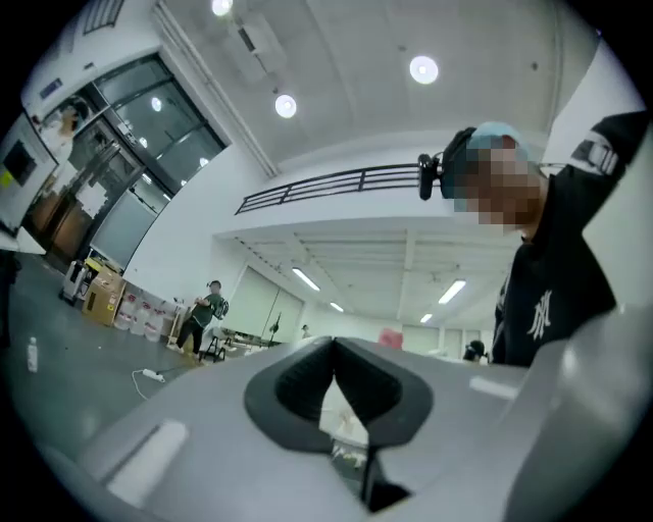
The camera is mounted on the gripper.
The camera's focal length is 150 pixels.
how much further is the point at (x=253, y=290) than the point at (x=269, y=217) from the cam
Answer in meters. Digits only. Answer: 1.87
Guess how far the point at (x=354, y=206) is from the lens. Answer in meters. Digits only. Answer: 1.92
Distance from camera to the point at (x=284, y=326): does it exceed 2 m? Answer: yes
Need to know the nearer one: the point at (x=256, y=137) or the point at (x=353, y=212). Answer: point at (x=353, y=212)
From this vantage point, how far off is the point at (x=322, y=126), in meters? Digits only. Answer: 3.02
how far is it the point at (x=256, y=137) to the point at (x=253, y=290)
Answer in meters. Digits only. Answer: 4.59
